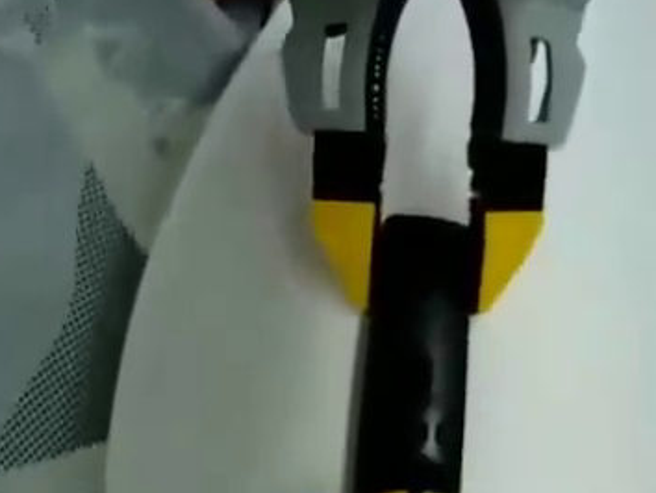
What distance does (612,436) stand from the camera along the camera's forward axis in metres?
0.114

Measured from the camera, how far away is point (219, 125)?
0.212 m

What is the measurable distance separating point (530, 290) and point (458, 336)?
4.2cm

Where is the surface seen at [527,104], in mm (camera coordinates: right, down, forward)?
(58, -45, 103)

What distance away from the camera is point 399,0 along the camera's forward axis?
0.112 m

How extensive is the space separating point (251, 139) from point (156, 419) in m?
0.143

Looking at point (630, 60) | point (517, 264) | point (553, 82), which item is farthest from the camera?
point (630, 60)

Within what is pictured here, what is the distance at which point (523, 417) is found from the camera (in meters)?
0.125

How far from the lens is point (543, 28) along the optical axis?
0.091m

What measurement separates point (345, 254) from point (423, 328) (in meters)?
0.038

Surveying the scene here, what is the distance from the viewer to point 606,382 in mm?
125

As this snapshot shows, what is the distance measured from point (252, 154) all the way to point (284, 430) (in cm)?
13.3

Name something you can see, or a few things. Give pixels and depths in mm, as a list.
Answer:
- remote control (416,364): 130 mm

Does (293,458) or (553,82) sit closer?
(553,82)

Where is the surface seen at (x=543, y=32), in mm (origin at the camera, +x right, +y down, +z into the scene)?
(59, -67, 92)

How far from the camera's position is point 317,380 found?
14.4cm

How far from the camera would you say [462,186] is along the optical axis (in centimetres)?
17.3

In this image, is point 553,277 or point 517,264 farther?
point 553,277
